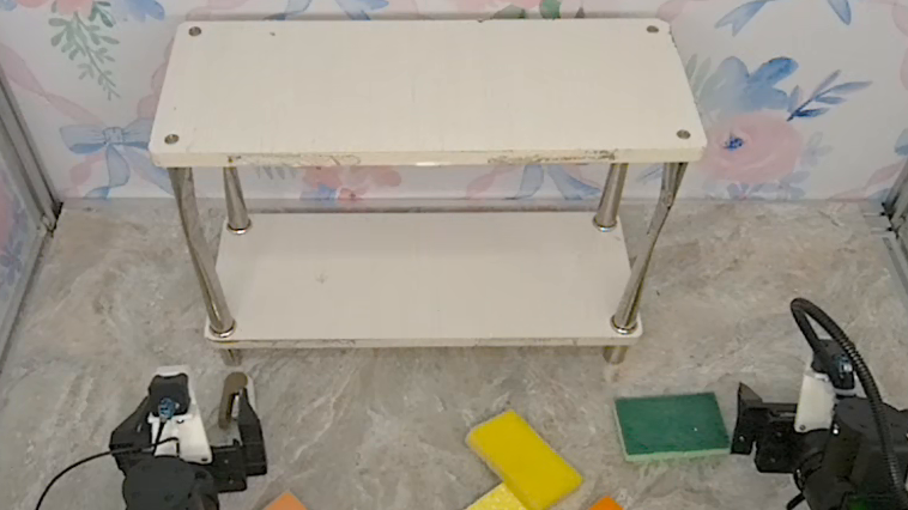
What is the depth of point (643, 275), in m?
0.94
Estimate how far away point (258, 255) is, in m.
1.10
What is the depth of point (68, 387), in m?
1.05
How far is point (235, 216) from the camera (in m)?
1.10
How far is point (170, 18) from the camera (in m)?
1.05
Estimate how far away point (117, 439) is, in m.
0.82
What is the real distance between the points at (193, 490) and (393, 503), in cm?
29.9
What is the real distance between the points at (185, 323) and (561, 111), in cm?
54.4
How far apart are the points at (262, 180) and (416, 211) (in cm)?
21.5
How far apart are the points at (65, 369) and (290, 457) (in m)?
0.30
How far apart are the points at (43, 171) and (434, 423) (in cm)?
64.9
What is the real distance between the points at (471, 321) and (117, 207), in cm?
54.5
